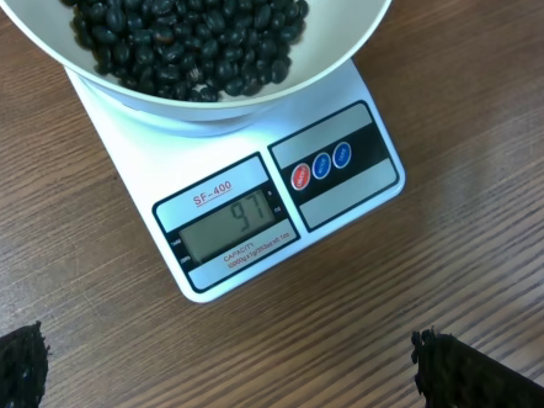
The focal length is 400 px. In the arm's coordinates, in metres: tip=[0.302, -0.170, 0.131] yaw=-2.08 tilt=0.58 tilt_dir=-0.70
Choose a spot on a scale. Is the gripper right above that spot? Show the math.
Scale: at (244, 194)
Going straight down, the gripper lands at: (209, 295)
Gap right in the picture: about 0.018 m
Gap up in the picture: about 0.057 m
Picture right, in the arm's axes = (cos(yaw), sin(yaw)) = (cos(-2.08), sin(-2.08)) = (-0.487, -0.873)
Picture up, in the arm's axes = (-sin(yaw), cos(yaw)) = (0.873, -0.487)
Move = gap right * picture right + gap up * picture up = 0.018 * (-0.487, -0.873) + 0.057 * (0.873, -0.487) = (0.041, -0.043) m
New position = tip + move = (0.302, -0.170) + (0.041, -0.043) = (0.343, -0.213) m
Distance to move = sqrt(0.041^2 + (-0.043)^2) = 0.059 m
Lined up (within 0.02 m)? 0.059 >= 0.02, so no
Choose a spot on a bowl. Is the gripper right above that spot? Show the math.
Bowl: at (347, 6)
Going straight down, the gripper lands at: (209, 295)
Gap right in the picture: about 0.057 m
Gap up in the picture: about 0.136 m
Picture right, in the arm's axes = (cos(yaw), sin(yaw)) = (cos(-2.08), sin(-2.08)) = (-0.487, -0.873)
Picture up, in the arm's axes = (-sin(yaw), cos(yaw)) = (0.873, -0.487)
Move = gap right * picture right + gap up * picture up = 0.057 * (-0.487, -0.873) + 0.136 * (0.873, -0.487) = (0.091, -0.116) m
New position = tip + move = (0.302, -0.170) + (0.091, -0.116) = (0.393, -0.286) m
Distance to move = sqrt(0.091^2 + (-0.116)^2) = 0.147 m
Lined up (within 0.02 m)? 0.147 >= 0.02, so no
